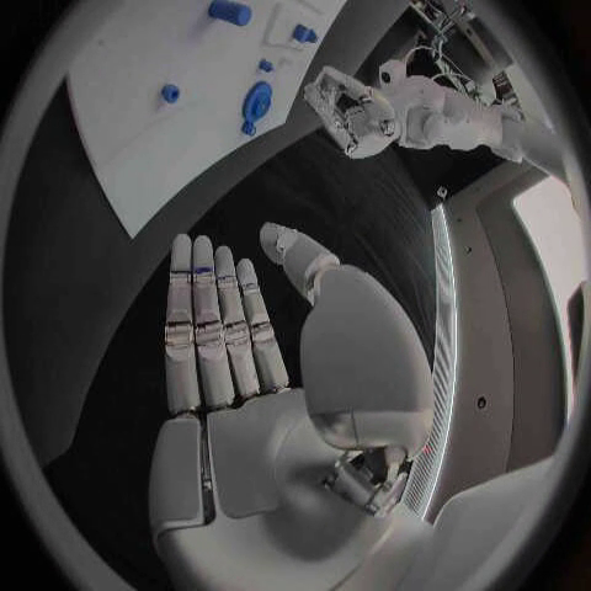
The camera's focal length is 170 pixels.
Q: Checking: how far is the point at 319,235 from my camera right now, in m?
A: about 0.89 m
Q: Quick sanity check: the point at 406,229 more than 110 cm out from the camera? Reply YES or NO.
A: YES
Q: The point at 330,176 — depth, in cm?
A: about 105 cm
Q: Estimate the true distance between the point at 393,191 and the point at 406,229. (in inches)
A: about 14 in
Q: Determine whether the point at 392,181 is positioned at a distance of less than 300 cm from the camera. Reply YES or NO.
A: YES
